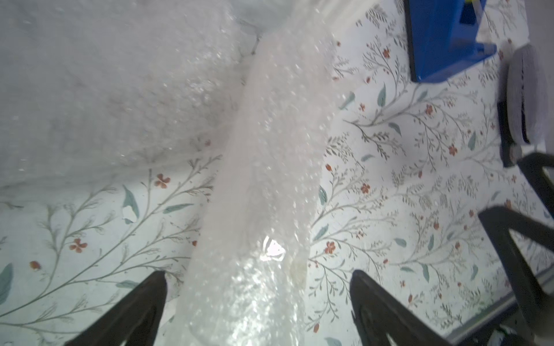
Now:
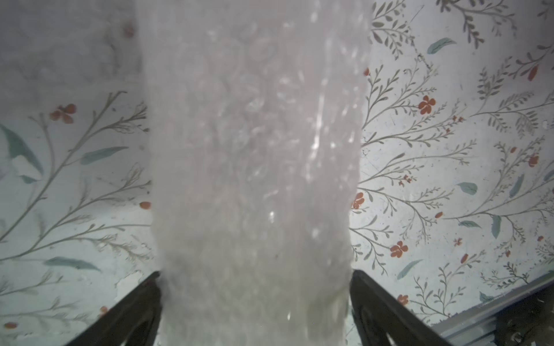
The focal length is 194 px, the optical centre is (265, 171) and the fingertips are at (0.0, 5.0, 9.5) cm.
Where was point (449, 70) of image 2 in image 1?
[374, 170]
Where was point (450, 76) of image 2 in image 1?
[375, 173]
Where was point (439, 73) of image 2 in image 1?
[369, 171]
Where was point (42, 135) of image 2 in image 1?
[146, 194]
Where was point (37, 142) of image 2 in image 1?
[141, 198]
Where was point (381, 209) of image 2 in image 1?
[347, 254]
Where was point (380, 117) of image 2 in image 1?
[339, 194]
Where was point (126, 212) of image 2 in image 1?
[182, 248]
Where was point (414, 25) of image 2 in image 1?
[352, 147]
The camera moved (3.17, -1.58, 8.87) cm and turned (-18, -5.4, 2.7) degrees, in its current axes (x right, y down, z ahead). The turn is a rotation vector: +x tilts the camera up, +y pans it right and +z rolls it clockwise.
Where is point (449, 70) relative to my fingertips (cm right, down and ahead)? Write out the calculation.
Same point in image 1: (374, 170)
Lens distortion: small
With the camera's turn undone = (374, 170) rotated by (18, 5.4, -2.7) degrees = (405, 98)
Parallax in x = 405 − 449 = -44 px
Pixels from centre = 405 − 265 = 140 px
Depth = (focal length × move right − pixels from centre × move ahead) / parallax = (194 × 3.17 − 140 × 8.87) / (-44) = (614.98 − 1241.8) / (-44) = -626.82 / (-44) = 14.2 cm
Right of the camera ≈ 13.6 cm
Down from the camera ≈ -7.0 cm
From the fingertips = (right, down, depth) − fingertips = (13.6, -7.0, 14.2) − (0.0, 5.0, 9.5) = (13.6, -12.0, 4.7) cm
Between the fingers? no
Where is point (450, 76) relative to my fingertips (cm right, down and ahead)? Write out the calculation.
Same point in image 1: (375, 173)
Lens distortion: small
With the camera's turn undone = (375, 173) rotated by (18, 5.4, -2.7) degrees = (406, 102)
Parallax in x = 406 − 450 = -44 px
Pixels from centre = 406 − 265 = 141 px
Depth = (focal length × move right − pixels from centre × move ahead) / parallax = (194 × 3.17 − 141 × 8.87) / (-44) = (614.98 − 1250.67) / (-44) = -635.69 / (-44) = 14.4 cm
Right of the camera ≈ 13.9 cm
Down from the camera ≈ -6.6 cm
From the fingertips = (right, down, depth) − fingertips = (13.9, -6.6, 14.4) − (0.0, 5.0, 9.5) = (13.9, -11.6, 4.9) cm
Between the fingers? no
